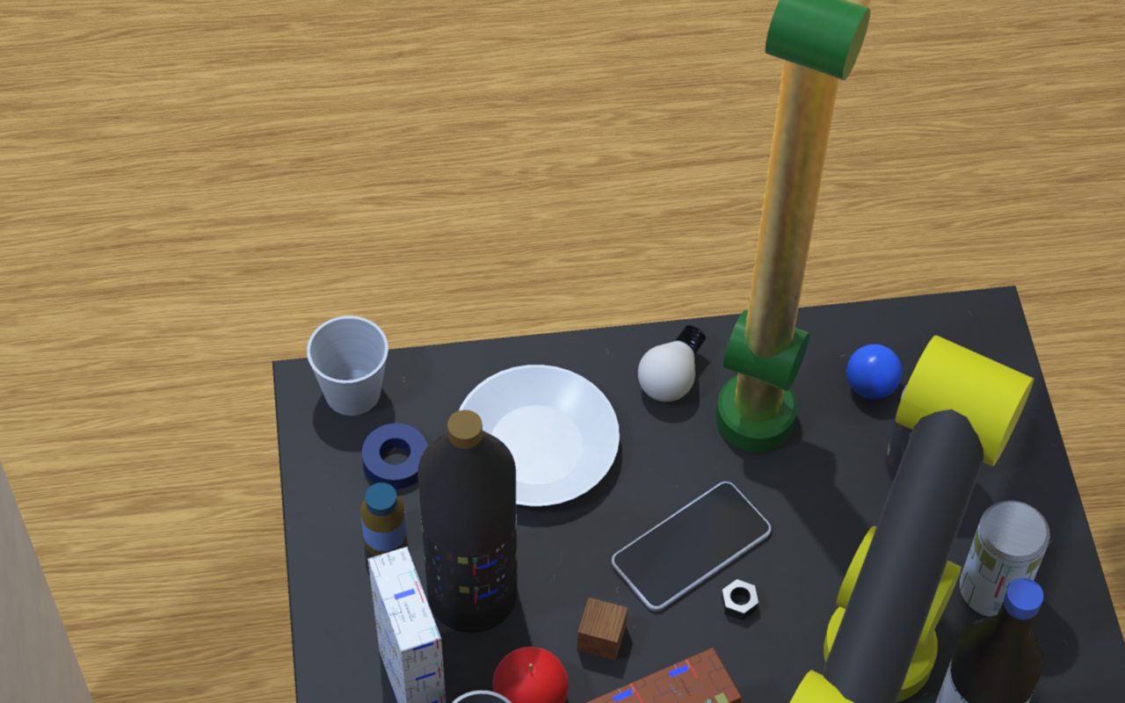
Query: Range to the bottle at (x=383, y=520)?
1. 6.9 feet
2. 15.2 feet
Result: 1. 6.9 feet
Query: what depth is the plate at (x=548, y=430) at
1. 10.5 feet
2. 15.0 feet
3. 7.4 feet
4. 5.2 feet
Result: 3. 7.4 feet
Query: Give me the depth of the cup at (x=349, y=363).
1. 7.5 feet
2. 16.4 feet
3. 11.1 feet
Result: 1. 7.5 feet
